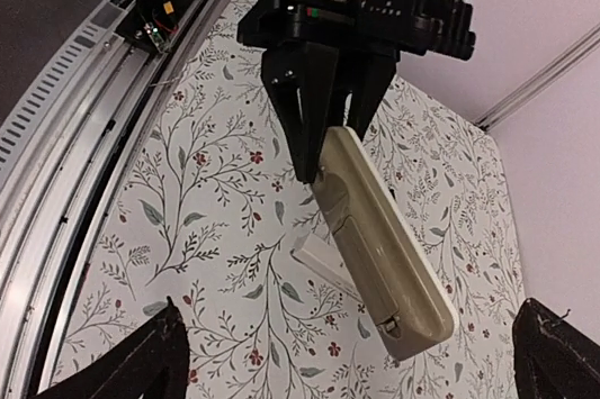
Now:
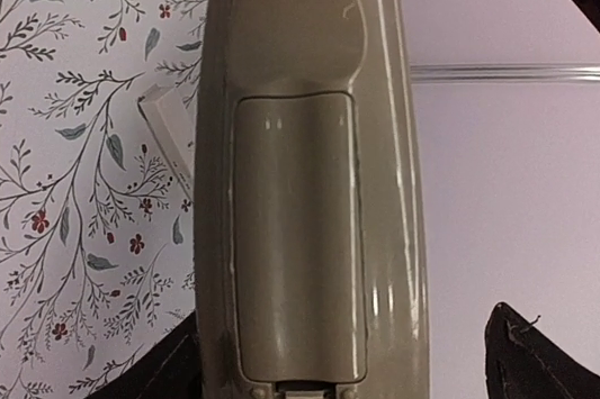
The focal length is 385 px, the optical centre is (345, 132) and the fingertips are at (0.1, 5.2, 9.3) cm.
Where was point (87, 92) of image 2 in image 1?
[252, 264]
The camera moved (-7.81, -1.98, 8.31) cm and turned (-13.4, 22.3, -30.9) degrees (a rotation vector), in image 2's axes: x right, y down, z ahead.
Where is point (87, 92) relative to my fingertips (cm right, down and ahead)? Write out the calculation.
Same point in image 1: (252, 264)
Lens distortion: too large to triangulate
Depth by eye ≈ 24.9 cm
Right of the camera ≈ -19.8 cm
Down from the camera ≈ -3.0 cm
From the fingertips = (right, down, depth) - fingertips = (-19.8, -3.0, 24.9) - (0.1, 5.2, 9.3) = (-19.9, -8.2, 15.6) cm
Between the fingers? no
